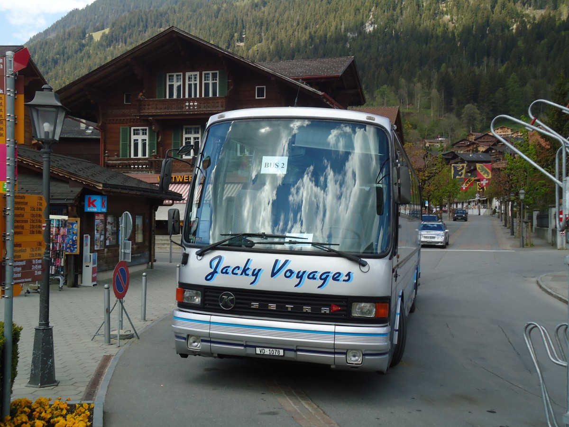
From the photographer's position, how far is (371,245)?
20.9ft

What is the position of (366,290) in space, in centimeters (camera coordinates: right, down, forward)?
(84, 78, 618)

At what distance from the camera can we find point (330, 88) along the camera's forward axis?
37.2 m

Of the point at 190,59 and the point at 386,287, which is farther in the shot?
the point at 190,59

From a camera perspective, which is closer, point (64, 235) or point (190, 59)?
point (64, 235)

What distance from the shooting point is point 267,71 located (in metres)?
32.6

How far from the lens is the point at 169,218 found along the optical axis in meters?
7.31

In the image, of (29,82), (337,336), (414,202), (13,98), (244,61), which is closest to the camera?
(13,98)

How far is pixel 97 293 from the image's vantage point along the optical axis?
53.2ft

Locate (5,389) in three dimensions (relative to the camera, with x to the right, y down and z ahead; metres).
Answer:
(-2.35, 1.48, 5.09)

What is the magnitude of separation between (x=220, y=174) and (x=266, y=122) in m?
0.81

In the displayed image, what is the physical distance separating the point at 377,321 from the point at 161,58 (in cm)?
3224

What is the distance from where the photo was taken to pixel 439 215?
7956cm

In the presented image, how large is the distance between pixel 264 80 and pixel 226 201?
94.2 ft

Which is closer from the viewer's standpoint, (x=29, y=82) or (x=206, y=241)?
(x=206, y=241)

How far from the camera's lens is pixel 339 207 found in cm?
653

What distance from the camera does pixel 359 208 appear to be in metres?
6.53

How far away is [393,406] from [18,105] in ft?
15.5

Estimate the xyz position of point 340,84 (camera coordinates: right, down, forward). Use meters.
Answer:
(3.56, -8.19, 38.31)

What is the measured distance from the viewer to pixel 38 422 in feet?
16.8

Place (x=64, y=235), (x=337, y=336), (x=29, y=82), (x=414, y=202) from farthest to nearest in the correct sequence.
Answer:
(x=29, y=82) > (x=64, y=235) > (x=414, y=202) > (x=337, y=336)

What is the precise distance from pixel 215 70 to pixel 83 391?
3015 centimetres

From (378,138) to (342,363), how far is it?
2504 mm
